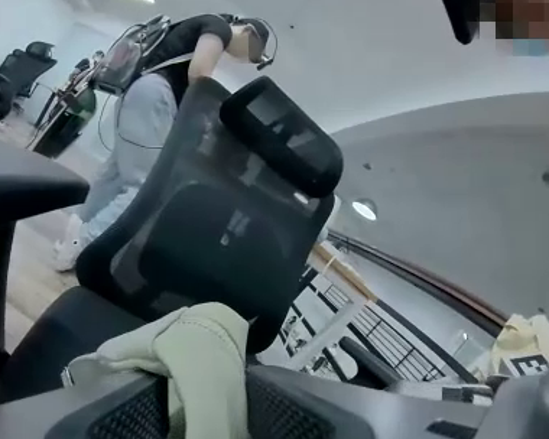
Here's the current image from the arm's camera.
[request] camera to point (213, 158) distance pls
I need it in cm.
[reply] 46.2cm
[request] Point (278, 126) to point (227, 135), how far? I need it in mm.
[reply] 127mm
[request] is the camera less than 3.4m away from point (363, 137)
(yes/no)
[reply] Yes
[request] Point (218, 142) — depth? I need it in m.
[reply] 0.476m
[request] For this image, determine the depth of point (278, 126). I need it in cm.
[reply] 53.8cm
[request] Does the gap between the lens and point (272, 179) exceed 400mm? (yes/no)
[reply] Yes
